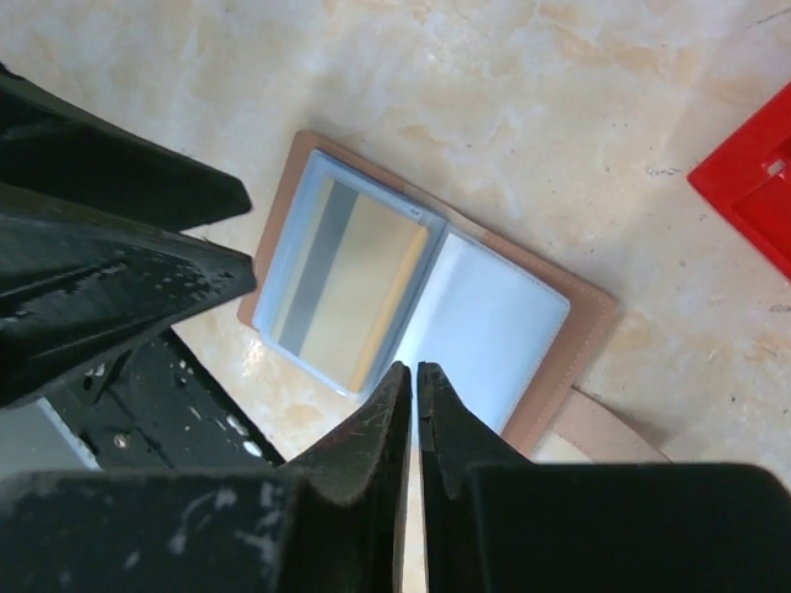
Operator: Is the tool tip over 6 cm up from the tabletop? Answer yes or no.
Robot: Yes.
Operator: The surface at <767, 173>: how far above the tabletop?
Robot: 4.5 cm.
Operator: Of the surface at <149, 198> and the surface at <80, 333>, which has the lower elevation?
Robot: The surface at <149, 198>.
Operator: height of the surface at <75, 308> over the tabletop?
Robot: 11.8 cm.
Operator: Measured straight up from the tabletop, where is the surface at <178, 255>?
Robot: 10.2 cm.
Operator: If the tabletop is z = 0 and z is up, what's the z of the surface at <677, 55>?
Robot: 0.0 cm.
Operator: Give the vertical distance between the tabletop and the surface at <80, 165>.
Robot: 9.4 cm.
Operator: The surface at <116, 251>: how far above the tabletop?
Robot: 11.4 cm.
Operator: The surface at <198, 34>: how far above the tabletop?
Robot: 0.0 cm.
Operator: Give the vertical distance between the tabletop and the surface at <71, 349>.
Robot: 11.8 cm.
